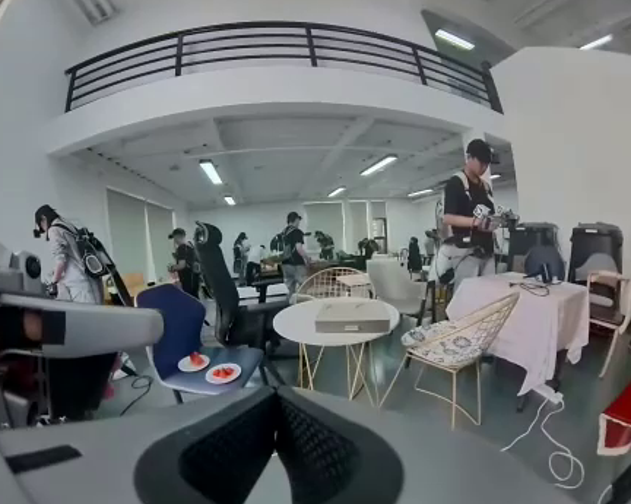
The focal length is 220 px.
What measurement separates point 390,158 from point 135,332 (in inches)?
168.65

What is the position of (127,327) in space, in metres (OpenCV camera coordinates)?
(-0.109, 0.042, 0.096)

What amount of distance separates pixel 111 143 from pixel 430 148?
5324 mm

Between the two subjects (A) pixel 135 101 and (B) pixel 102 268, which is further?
(A) pixel 135 101

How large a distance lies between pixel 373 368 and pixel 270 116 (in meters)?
3.045

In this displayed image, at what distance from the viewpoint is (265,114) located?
8.506 ft

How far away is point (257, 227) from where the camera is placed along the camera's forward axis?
5.591 meters

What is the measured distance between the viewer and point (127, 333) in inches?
3.74

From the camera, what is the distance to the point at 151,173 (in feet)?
11.679

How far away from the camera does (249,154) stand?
3736 millimetres

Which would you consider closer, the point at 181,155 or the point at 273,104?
the point at 273,104

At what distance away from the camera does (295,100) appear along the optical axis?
6.680 feet

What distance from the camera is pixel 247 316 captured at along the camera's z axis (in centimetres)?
127.0

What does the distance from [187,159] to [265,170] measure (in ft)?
5.475

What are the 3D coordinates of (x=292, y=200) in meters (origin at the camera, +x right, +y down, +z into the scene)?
(-0.559, -1.313, 5.606)

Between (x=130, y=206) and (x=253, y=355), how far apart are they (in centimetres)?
427.3

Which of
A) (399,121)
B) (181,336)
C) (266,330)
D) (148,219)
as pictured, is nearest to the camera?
(181,336)

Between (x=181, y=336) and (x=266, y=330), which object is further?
(x=266, y=330)

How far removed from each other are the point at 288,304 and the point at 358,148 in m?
3.272

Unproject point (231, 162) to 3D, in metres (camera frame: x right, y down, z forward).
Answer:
(-1.570, -1.762, 3.979)

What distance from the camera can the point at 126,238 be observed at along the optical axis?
3176mm

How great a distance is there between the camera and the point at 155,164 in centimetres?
326.5

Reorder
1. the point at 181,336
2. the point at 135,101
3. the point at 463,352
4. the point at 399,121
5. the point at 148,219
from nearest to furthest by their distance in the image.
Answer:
the point at 463,352 → the point at 181,336 → the point at 135,101 → the point at 399,121 → the point at 148,219
